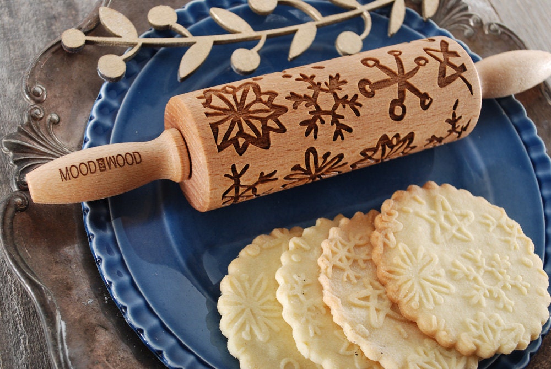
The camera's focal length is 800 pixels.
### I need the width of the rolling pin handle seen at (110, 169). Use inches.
Close to 0.9 in.

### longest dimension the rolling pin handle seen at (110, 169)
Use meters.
Best guess, 0.075 m.

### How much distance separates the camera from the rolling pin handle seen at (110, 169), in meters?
The depth is 0.366 m.

